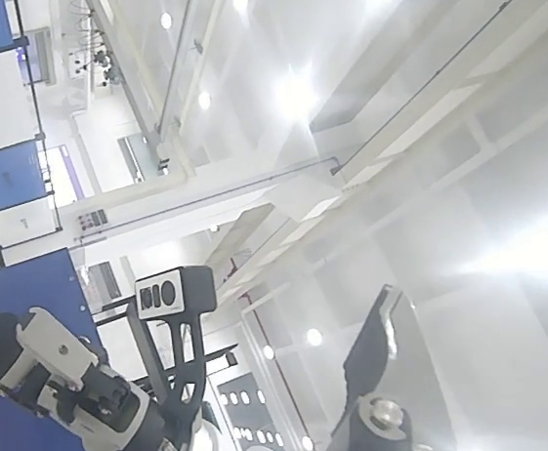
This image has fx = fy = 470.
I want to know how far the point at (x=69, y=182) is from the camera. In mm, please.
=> 6236
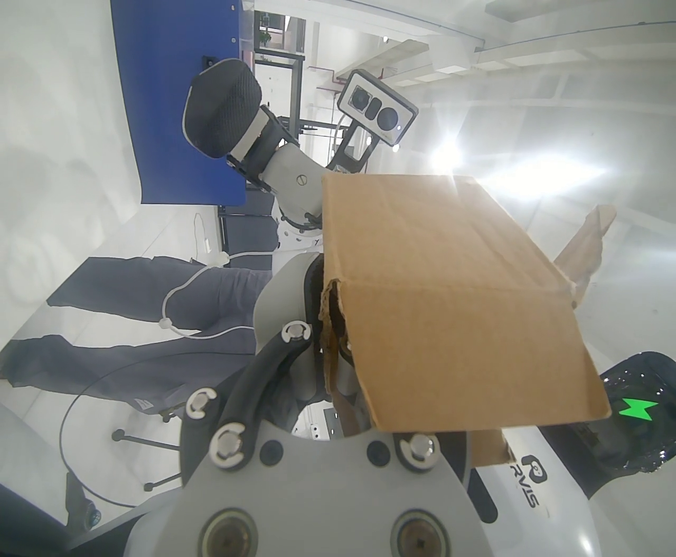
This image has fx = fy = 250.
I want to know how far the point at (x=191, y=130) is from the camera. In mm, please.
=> 150
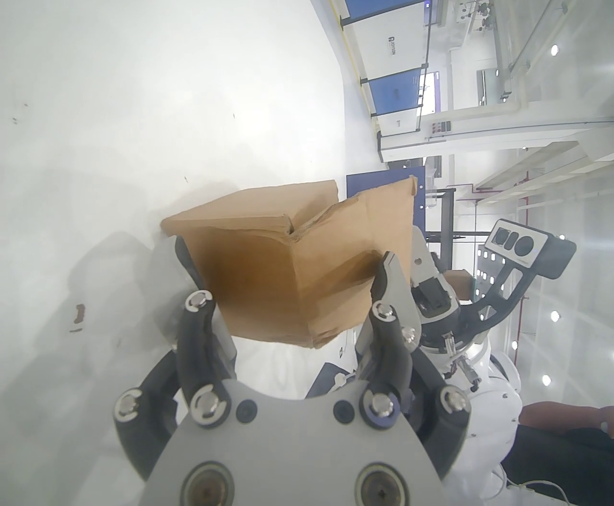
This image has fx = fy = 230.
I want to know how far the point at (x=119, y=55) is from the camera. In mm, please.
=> 107
